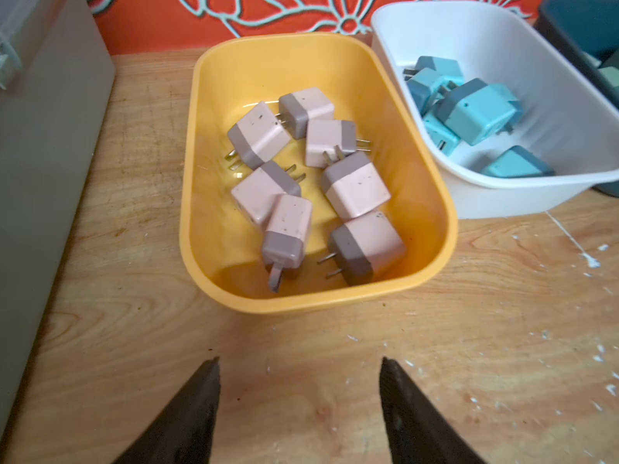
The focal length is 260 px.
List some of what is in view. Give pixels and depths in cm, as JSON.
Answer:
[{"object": "yellow box", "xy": [320, 301], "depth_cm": 13.1}]

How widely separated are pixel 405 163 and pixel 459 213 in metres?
0.06

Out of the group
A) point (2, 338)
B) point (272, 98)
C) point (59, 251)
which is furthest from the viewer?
point (272, 98)

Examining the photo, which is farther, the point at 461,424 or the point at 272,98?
the point at 272,98

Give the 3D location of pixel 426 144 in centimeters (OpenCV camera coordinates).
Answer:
(8.1, -5.8, 18.5)

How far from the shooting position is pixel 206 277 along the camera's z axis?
0.14 m

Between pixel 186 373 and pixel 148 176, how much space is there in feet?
0.56

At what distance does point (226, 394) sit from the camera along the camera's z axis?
0.542 ft

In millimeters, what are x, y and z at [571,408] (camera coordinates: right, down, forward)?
(163, 103, 175)

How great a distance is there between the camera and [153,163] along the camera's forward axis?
0.811 feet

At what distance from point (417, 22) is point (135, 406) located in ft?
1.42

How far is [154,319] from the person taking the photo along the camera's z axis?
0.18m

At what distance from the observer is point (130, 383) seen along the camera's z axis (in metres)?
0.16

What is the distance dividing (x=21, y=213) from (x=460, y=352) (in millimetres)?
299

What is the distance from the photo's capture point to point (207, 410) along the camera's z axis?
8.6 cm

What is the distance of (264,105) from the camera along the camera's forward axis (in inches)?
8.99

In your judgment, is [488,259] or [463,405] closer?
[463,405]

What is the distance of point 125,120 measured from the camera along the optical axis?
0.27 metres
